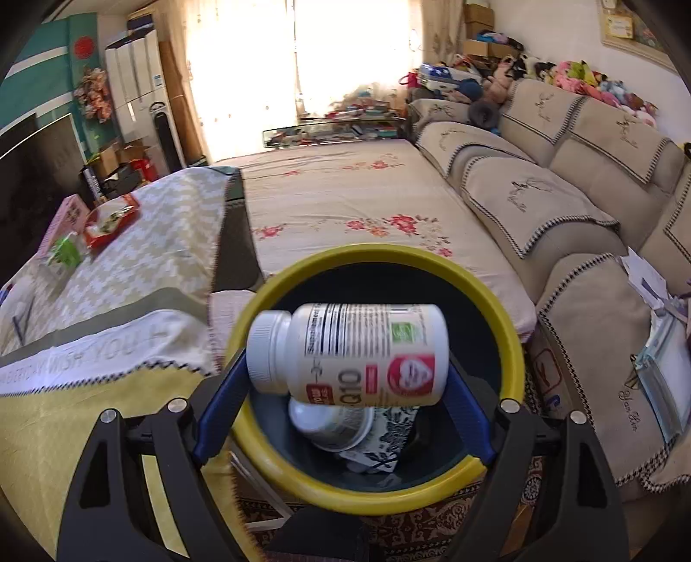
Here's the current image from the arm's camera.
Input: Estimate the camera's range to the yellow-rimmed dark bin near column 376, row 255. Give it in cm.
Output: 26.1cm
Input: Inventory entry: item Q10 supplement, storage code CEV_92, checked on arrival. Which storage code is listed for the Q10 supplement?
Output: CEV_92
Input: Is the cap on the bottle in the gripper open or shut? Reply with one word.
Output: Shut
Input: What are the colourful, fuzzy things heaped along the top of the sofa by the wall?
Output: They are plush toys.
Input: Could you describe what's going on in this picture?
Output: A gripper holds a labelled white bottle above a round container in a lived-in living room. A long beige sofa with fabric covers runs along the right, with plush toys piled along its back. Bright light comes through the curtained window at the far end.
